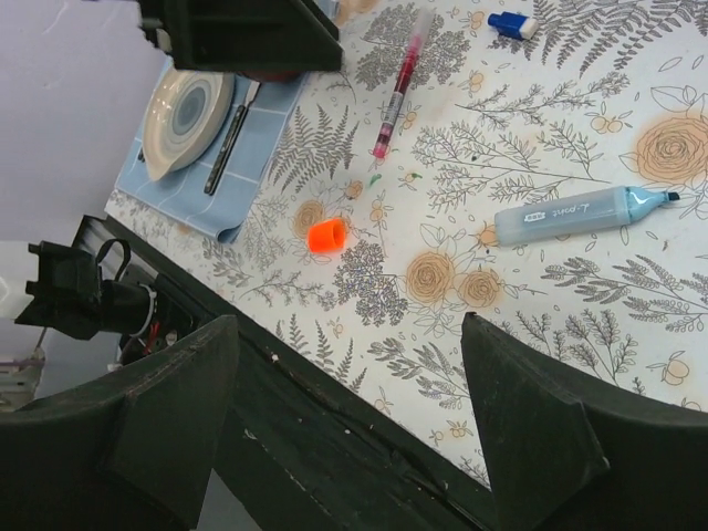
The light blue pen at pixel [623, 205] stays where it is. Does the pink pen at pixel [424, 21] need to be moved left or right to reach it?
Answer:
Right
Which direction in the image, down or up, should the pink pen at pixel [424, 21] be moved toward the light blue pen at pixel [623, 205]?
Answer:
Down
Will the fingertips go beyond the light blue pen at pixel [623, 205] if the gripper is pushed forward 2 inches? (Y/N)
Answer:
N
Seen from the camera, does the pink pen at pixel [424, 21] appear closer or farther than the light blue pen at pixel [623, 205]?
Answer:
Farther
